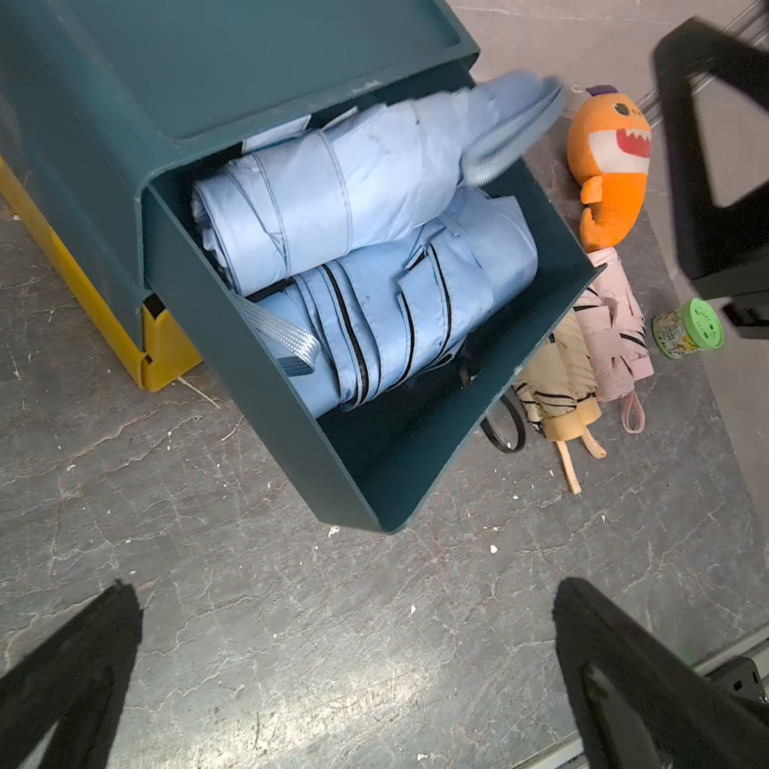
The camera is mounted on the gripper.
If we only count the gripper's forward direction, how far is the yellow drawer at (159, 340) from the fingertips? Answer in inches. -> 5.7in
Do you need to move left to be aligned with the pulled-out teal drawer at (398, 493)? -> Nope
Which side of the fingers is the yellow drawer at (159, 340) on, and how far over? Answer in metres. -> 0.098m to the left
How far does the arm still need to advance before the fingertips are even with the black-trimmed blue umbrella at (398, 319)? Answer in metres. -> 0.112m
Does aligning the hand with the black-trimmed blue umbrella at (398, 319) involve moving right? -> Yep
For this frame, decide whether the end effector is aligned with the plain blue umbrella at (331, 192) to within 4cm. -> Nope
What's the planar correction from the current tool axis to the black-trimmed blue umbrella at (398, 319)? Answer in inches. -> 0.9in to the right, 0.9in up
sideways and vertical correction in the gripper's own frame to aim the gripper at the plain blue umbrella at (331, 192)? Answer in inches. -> 0.2in to the left, 2.7in up
